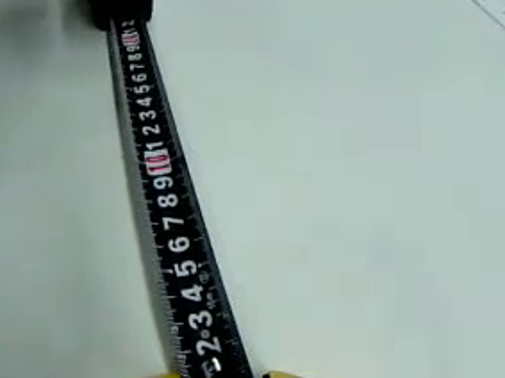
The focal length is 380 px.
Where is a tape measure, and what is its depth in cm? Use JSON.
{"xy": [209, 355], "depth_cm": 11.5}
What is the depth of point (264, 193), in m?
0.17
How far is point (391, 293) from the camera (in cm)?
14.5
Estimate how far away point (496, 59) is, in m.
0.25
